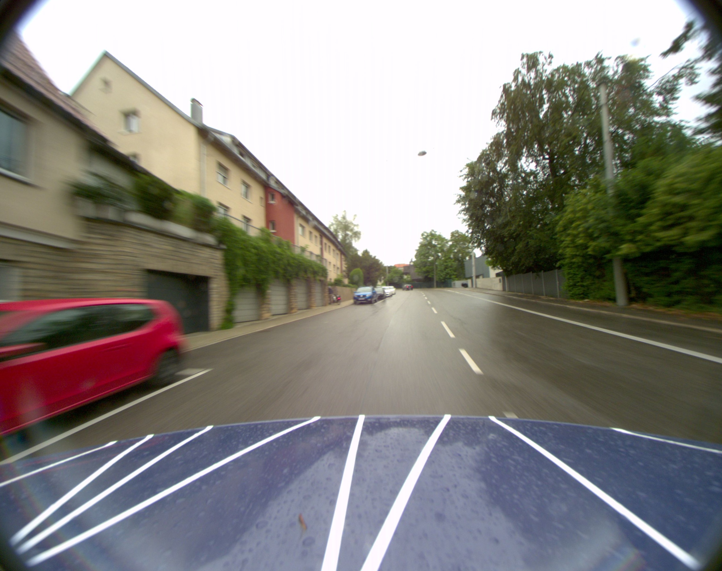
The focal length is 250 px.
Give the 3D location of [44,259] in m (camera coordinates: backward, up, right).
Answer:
(-5.58, 0.64, -7.01)

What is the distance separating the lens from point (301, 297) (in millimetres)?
17154

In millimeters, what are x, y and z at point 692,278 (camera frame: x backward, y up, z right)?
(-8355, 323, 10859)

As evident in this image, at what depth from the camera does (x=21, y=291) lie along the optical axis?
5156mm

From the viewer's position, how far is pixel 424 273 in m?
63.4

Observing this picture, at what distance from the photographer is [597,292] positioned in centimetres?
1234

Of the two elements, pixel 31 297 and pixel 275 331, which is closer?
pixel 31 297

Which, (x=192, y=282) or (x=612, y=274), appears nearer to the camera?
(x=192, y=282)

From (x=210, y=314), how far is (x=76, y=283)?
12.1ft

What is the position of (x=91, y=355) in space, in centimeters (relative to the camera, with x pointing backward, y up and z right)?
(-313, -83, -334)

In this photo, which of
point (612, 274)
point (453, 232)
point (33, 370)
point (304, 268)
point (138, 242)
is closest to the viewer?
point (33, 370)

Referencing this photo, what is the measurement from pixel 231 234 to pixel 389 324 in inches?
289

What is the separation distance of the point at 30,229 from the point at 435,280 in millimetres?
62270

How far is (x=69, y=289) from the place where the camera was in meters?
5.97

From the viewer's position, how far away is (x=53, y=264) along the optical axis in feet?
18.9

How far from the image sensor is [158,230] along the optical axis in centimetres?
749

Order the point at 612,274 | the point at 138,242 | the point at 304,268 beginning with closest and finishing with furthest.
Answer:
the point at 138,242
the point at 612,274
the point at 304,268

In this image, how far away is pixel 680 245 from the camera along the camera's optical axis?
7799mm

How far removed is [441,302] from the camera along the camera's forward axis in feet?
66.1

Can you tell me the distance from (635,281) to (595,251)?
1.76 m

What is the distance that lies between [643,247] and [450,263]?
49.8m

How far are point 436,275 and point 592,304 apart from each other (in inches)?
2139
